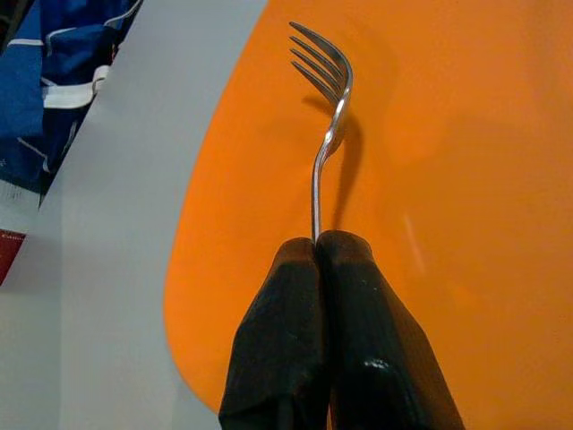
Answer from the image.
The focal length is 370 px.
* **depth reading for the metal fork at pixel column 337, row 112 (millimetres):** 126
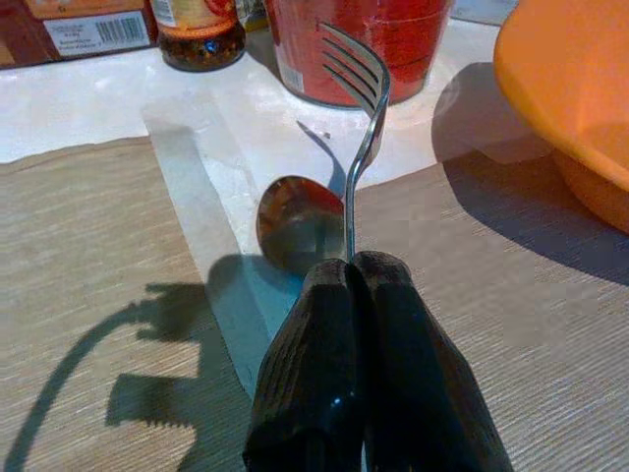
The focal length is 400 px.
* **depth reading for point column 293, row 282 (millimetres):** 164
